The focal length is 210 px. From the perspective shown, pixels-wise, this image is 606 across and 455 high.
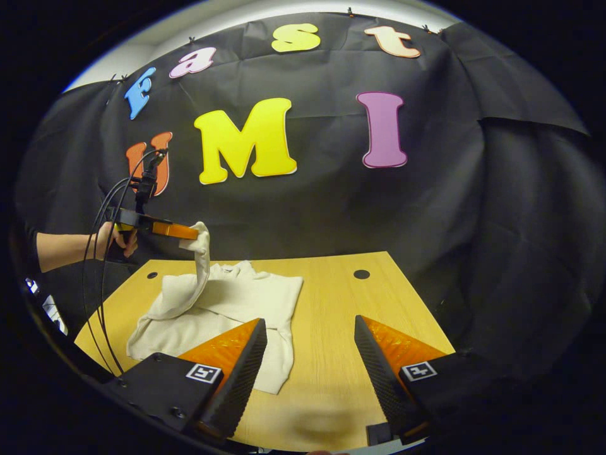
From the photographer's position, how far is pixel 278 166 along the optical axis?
64.9 cm

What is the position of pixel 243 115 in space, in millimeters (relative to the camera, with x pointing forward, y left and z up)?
(588, 209, 441)

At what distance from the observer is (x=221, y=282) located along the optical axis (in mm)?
637

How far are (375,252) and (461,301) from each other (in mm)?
470

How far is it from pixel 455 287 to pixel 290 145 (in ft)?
3.079

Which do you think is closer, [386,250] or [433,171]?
[433,171]

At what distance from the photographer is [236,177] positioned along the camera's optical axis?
2.221 feet

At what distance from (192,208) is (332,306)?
66.4 centimetres

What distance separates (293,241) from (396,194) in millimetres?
432

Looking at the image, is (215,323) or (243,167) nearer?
(215,323)

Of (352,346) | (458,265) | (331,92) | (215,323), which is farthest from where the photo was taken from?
(458,265)

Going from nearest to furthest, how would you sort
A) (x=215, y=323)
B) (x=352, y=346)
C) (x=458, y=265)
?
(x=352, y=346) < (x=215, y=323) < (x=458, y=265)

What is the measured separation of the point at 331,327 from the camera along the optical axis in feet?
1.407

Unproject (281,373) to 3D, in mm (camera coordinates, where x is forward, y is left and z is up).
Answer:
(296, 46, -321)

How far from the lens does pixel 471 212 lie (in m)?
0.607

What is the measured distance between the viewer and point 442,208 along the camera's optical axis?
637mm

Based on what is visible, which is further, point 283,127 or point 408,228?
point 408,228

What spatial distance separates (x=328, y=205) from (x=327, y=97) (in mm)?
440

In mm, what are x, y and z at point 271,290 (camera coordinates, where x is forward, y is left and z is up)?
(589, 99, -218)

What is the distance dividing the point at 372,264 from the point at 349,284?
155mm

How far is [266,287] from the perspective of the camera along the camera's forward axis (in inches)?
23.70

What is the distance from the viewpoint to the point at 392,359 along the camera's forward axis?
3.09 inches

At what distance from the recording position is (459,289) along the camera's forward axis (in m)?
0.641
